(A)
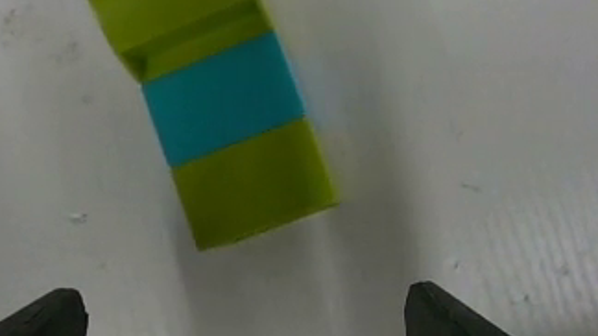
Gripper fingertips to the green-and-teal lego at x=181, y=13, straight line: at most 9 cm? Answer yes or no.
yes

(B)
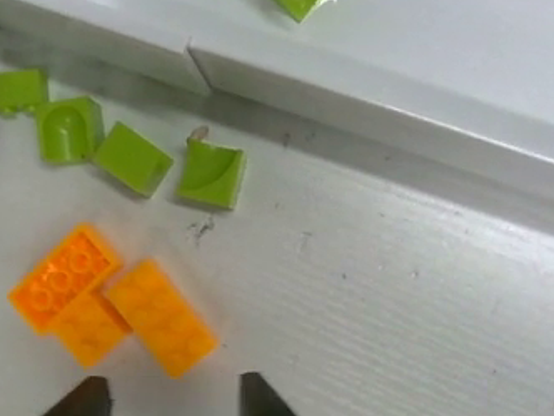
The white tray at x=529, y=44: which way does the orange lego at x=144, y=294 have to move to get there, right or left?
right

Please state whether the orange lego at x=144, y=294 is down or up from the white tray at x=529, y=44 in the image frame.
down

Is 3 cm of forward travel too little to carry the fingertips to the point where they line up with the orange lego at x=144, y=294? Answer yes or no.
yes

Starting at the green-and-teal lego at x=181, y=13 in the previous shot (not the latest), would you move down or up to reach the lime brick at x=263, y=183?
down

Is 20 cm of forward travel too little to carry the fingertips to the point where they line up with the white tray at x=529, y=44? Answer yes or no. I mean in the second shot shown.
no

